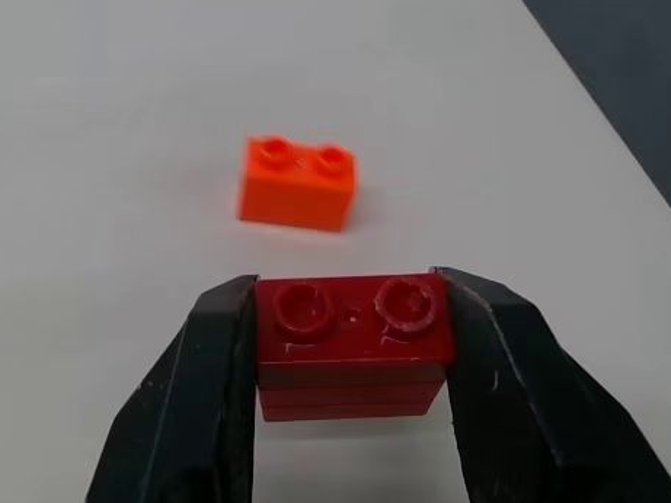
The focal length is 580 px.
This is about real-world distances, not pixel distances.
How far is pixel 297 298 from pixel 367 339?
1.2cm

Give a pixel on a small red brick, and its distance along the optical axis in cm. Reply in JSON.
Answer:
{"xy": [352, 339], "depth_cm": 8.8}

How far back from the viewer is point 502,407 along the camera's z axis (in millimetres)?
72

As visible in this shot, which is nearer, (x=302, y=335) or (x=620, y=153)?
(x=302, y=335)

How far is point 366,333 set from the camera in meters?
0.088

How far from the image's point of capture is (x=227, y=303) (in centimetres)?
8.2

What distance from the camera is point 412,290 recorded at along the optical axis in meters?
0.091

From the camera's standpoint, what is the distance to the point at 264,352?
0.282 ft

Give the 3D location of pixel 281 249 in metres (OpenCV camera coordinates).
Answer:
(-0.016, -0.001, 0.170)

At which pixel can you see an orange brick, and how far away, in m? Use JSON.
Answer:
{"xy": [297, 180], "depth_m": 0.159}

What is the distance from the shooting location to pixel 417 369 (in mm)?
90

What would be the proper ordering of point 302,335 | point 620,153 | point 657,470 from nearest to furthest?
point 657,470 → point 302,335 → point 620,153

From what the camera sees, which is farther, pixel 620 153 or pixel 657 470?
pixel 620 153

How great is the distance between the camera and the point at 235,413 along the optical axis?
0.227 ft

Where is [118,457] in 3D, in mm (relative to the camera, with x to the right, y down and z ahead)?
(-23, 22, 60)

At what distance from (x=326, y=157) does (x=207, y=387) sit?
0.109m

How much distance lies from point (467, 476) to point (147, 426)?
48mm

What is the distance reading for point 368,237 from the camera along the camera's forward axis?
0.591ft

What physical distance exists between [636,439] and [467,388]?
0.024 meters
